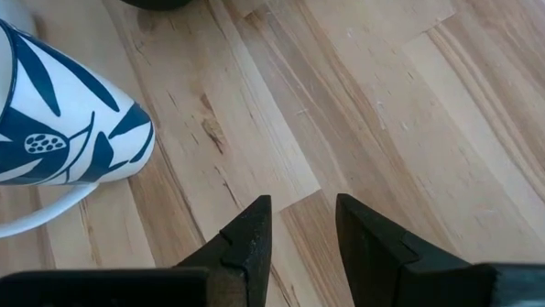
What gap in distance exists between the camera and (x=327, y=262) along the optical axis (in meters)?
0.180

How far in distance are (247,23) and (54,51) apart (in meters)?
0.127

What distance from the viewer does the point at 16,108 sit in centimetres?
13.2

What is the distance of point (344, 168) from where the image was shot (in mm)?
187

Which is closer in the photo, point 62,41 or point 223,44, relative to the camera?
point 223,44

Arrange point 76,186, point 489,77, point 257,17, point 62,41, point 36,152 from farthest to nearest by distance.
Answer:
point 62,41 > point 257,17 > point 76,186 > point 489,77 > point 36,152

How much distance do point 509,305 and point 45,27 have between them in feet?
1.293

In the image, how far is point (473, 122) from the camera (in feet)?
0.557

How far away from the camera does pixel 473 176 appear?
165 millimetres

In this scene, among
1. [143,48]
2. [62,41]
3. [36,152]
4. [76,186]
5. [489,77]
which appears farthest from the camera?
[62,41]

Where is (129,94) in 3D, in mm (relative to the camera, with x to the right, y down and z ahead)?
(-120, -49, 250)

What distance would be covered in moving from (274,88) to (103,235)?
0.175m

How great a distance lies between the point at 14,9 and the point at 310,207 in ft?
1.056

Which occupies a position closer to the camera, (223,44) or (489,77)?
(489,77)

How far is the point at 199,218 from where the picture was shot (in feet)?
0.690

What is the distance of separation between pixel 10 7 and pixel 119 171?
204mm

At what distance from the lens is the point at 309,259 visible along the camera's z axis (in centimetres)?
18.3

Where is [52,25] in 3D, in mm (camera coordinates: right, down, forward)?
(-218, -127, 296)

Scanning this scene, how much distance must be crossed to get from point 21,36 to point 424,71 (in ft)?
0.719

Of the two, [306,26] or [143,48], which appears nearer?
[306,26]

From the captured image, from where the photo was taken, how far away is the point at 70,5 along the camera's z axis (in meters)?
0.293

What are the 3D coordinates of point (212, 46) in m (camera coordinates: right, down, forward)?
(-0.047, -0.084, 0.234)

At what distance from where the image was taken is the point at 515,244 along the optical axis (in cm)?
15.3
